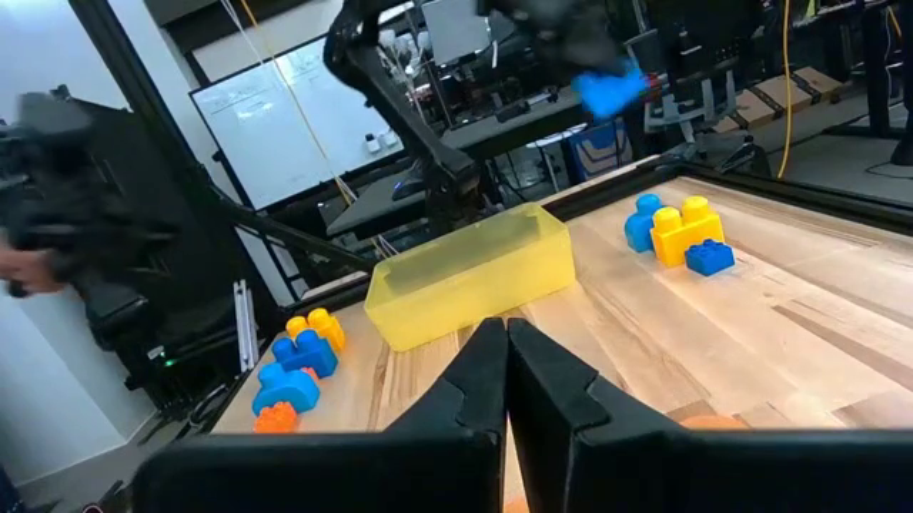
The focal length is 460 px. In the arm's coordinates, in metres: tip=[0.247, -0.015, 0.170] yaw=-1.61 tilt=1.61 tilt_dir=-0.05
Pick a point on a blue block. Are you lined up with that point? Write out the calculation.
Blue block: pixel (708, 257)
Going straight down, the gripper lands: below the picture
Offset right in the picture ≈ 0.181 m
Offset up in the picture ≈ 0.333 m
Picture right, in the arm's axes = (cos(yaw), sin(yaw)) = (cos(-1.61), sin(-1.61)) = (-0.039, -0.999)
Picture up, in the arm's axes = (-sin(yaw), cos(yaw)) = (0.999, -0.039)
Move = offset right · picture right + offset up · picture up = 0.181 · (-0.039, -0.999) + 0.333 · (0.999, -0.039) = (0.326, -0.194) m
New position = tip + move = (0.247, -0.015) + (0.326, -0.194) = (0.573, -0.209) m
Distance to move = √(0.326² + (-0.194)²) = 0.379 m
Lined up (within 0.02 m)? 0.379 ≥ 0.02, so no
